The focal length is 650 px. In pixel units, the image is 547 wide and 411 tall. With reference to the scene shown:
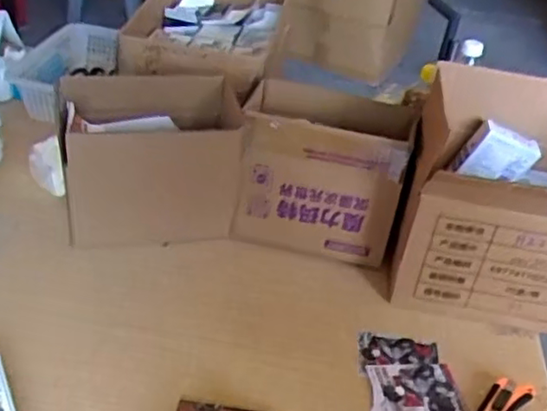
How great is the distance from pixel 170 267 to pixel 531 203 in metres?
0.451

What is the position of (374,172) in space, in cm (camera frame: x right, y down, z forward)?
(12.6, -4.2, 81.3)

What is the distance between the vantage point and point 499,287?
803 mm

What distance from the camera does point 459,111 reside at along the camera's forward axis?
2.808 feet

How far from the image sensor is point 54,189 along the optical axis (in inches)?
36.04

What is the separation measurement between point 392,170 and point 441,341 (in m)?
0.235

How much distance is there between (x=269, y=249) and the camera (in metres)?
0.895

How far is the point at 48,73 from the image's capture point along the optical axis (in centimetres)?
126.1

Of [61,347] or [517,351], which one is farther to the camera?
[517,351]

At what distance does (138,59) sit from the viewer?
962 millimetres

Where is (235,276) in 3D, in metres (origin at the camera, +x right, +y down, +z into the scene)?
(-0.050, 0.093, 0.857)

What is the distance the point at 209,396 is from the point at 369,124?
425 millimetres

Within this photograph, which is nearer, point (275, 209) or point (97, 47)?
point (275, 209)

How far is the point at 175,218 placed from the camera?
863mm

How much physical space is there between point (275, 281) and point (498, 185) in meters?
0.324

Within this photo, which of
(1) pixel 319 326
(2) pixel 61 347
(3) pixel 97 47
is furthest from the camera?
(3) pixel 97 47

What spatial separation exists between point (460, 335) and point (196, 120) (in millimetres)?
454

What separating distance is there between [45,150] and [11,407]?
417 mm

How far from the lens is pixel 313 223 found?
0.873m

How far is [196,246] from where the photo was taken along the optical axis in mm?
888

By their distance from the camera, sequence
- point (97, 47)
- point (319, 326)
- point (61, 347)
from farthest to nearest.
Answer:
point (97, 47) → point (319, 326) → point (61, 347)

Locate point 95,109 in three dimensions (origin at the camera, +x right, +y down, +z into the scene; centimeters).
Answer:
(-23.6, -12.7, 86.4)

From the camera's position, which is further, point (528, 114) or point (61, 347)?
point (528, 114)
